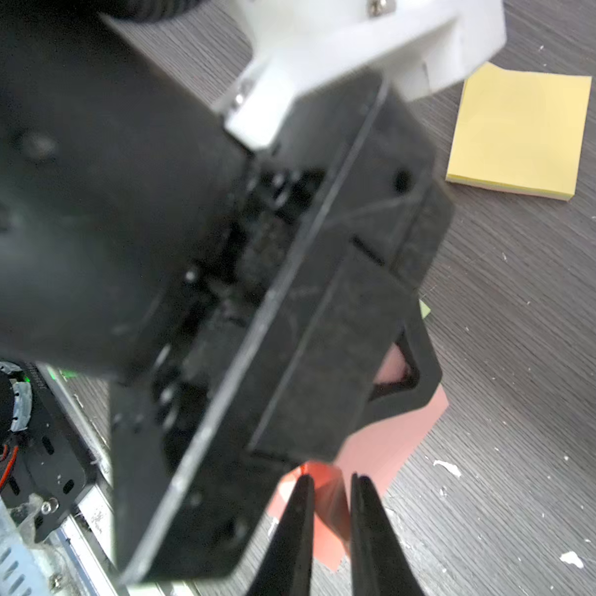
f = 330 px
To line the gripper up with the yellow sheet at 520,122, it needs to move 11 centimetres to the right.
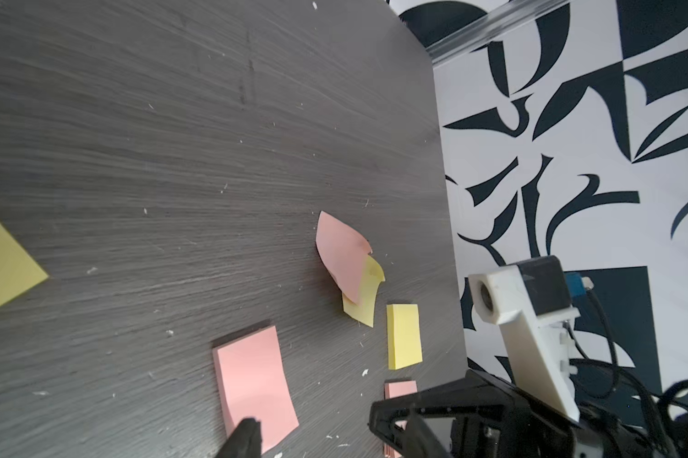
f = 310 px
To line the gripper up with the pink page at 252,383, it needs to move 5 centimetres to the left.
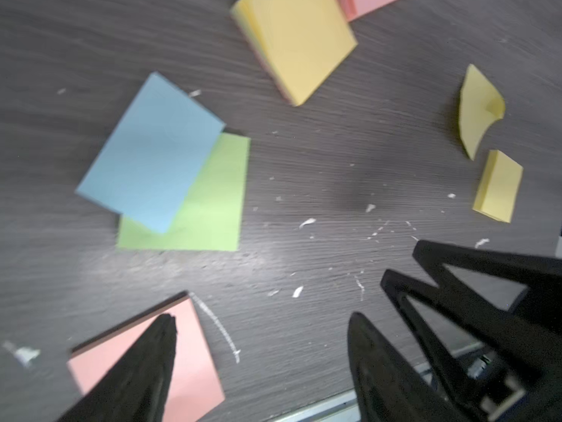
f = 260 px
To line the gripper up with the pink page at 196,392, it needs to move 4 centimetres to the left.
